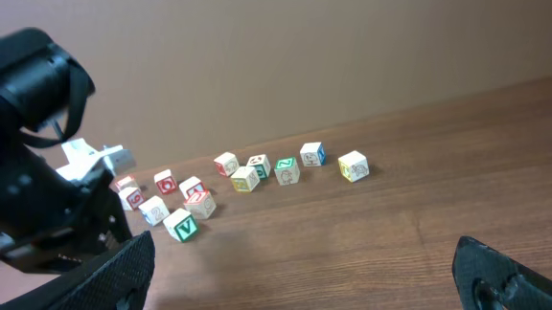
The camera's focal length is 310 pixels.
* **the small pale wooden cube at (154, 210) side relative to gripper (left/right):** left
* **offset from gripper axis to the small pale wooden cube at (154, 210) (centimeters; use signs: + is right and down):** -23.1, 22.8
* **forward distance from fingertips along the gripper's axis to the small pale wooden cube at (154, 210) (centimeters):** 31.2
